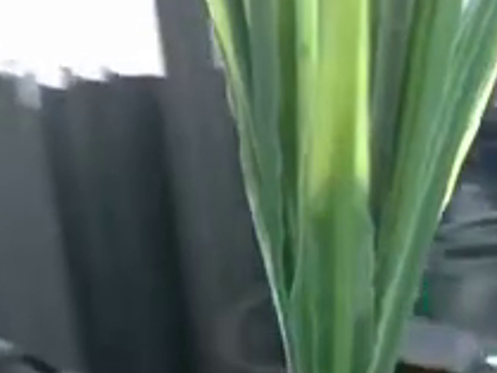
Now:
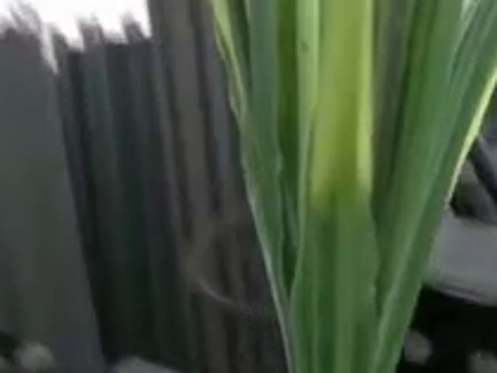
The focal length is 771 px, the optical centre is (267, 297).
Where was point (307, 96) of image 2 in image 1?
moved
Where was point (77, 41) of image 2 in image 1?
[62, 90]
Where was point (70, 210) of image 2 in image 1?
[54, 243]
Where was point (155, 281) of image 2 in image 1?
[136, 308]
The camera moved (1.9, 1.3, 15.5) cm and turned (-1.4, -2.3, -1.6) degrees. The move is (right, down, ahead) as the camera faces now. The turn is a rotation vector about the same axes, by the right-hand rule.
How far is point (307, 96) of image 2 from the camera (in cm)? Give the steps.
Same point in image 1: it moved, so can't triangulate
Depth ≈ 8.6 cm
